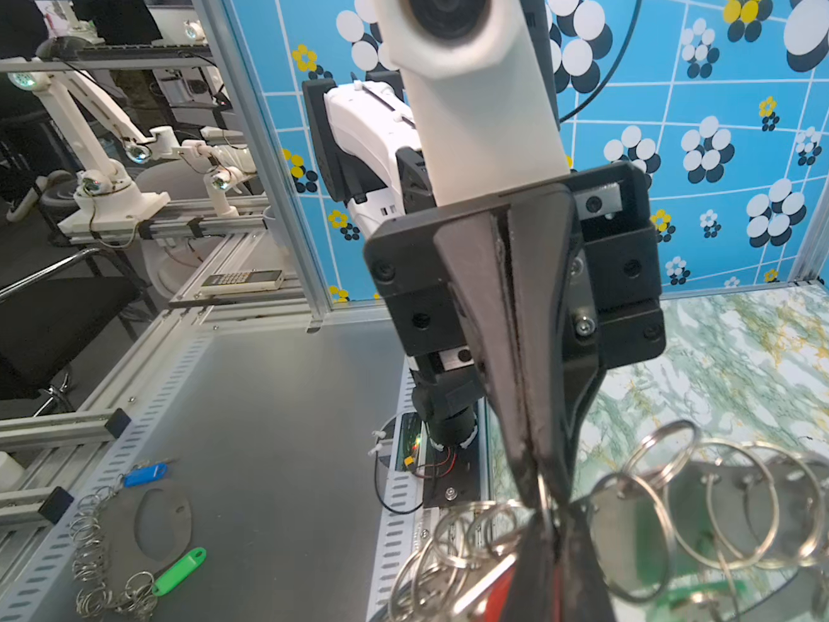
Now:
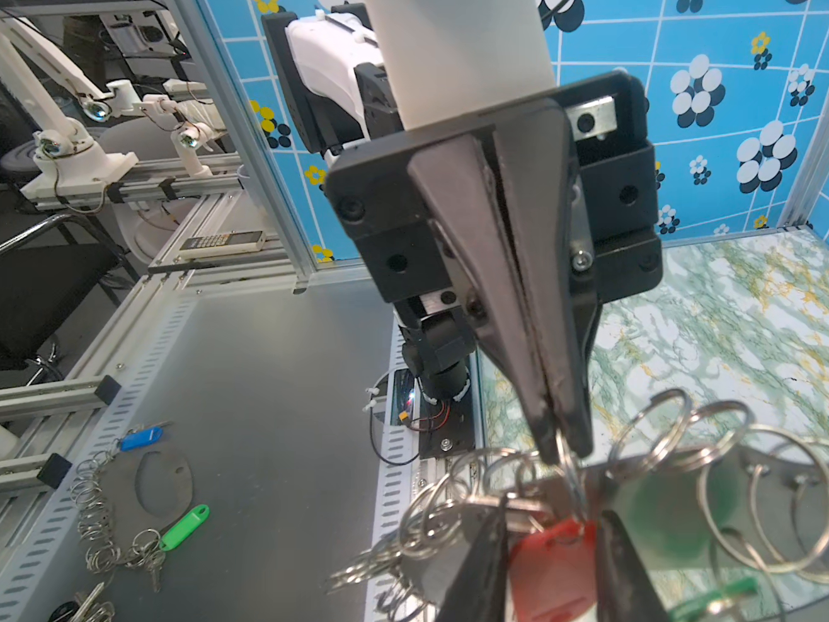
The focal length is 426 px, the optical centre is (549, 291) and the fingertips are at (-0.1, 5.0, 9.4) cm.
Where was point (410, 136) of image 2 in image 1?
[439, 212]
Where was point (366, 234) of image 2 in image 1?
[395, 293]
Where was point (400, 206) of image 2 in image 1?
[425, 270]
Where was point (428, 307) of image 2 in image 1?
[445, 363]
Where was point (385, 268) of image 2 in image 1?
[409, 325]
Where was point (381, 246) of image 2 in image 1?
[407, 305]
